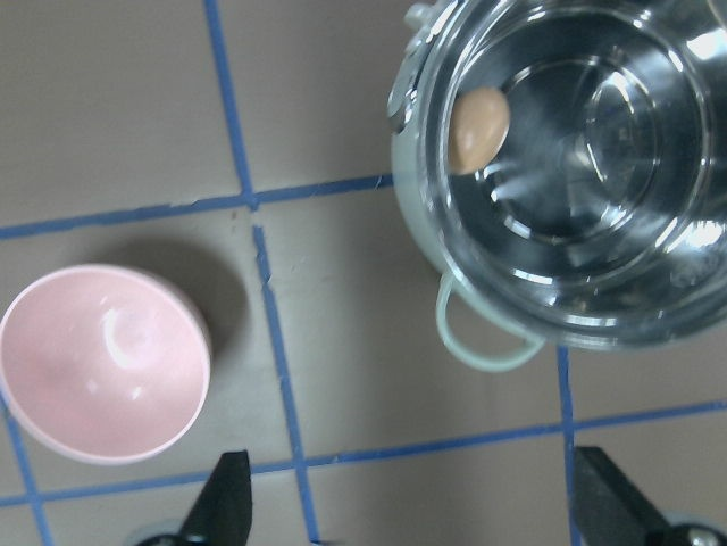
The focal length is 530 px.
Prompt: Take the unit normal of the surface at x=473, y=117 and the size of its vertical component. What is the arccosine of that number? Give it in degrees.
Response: 10 degrees

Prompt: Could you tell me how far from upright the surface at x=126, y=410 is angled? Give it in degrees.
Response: 30 degrees

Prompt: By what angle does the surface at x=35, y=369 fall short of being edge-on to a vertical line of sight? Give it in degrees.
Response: 20 degrees

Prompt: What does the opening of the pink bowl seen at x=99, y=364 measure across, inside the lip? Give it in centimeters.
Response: 14 centimetres

